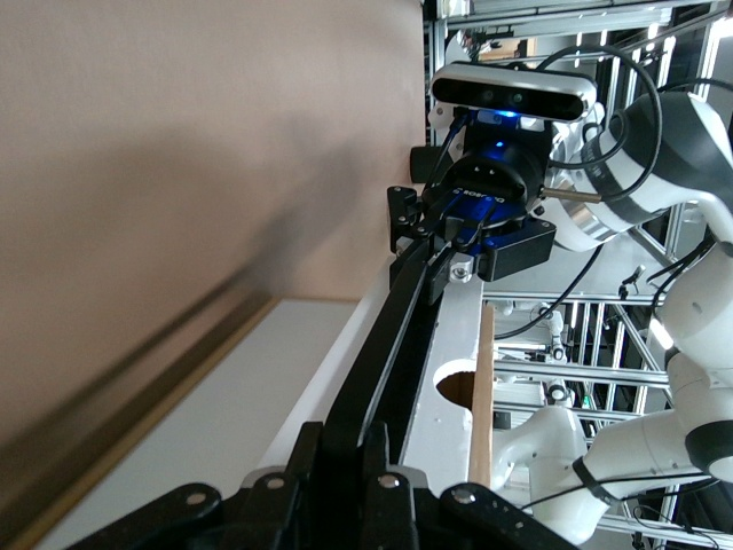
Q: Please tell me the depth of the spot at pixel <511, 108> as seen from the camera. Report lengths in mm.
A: The spot at pixel <511, 108> is at a depth of 302 millimeters.
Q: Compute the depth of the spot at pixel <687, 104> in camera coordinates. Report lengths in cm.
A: The estimated depth of the spot at pixel <687, 104> from the camera is 37.9 centimeters.
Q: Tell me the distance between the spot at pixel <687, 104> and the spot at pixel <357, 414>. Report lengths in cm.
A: The straight-line distance between the spot at pixel <687, 104> and the spot at pixel <357, 414> is 40.9 centimeters.
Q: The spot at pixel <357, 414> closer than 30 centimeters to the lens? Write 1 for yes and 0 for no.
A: 1
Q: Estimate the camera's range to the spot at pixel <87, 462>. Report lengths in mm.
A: From where the picture was taken, the spot at pixel <87, 462> is about 240 millimeters away.
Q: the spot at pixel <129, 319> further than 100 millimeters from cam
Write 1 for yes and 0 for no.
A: 1
